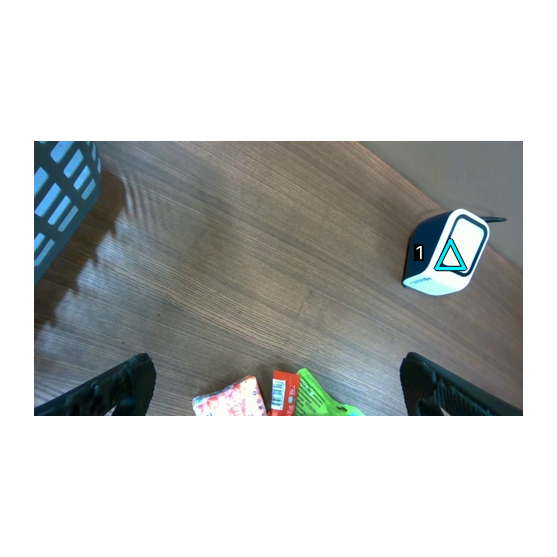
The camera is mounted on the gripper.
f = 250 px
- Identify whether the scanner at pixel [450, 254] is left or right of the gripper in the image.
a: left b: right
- b
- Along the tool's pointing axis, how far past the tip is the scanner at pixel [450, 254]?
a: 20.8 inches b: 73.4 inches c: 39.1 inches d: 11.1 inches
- d
